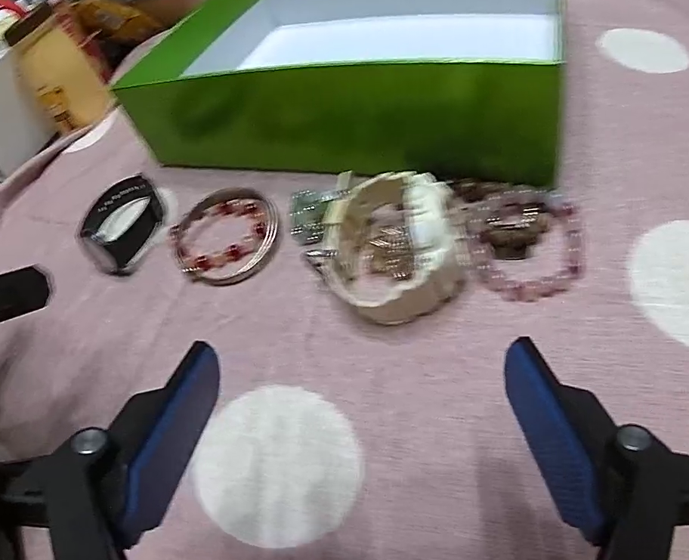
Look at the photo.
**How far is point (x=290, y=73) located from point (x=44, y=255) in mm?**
242

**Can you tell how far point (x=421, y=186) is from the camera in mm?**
185

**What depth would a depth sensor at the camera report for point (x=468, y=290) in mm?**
197

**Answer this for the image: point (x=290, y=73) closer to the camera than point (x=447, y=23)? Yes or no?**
yes

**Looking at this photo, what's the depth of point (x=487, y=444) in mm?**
158

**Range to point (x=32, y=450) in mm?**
207

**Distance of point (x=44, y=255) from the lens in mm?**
304

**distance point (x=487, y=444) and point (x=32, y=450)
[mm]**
235

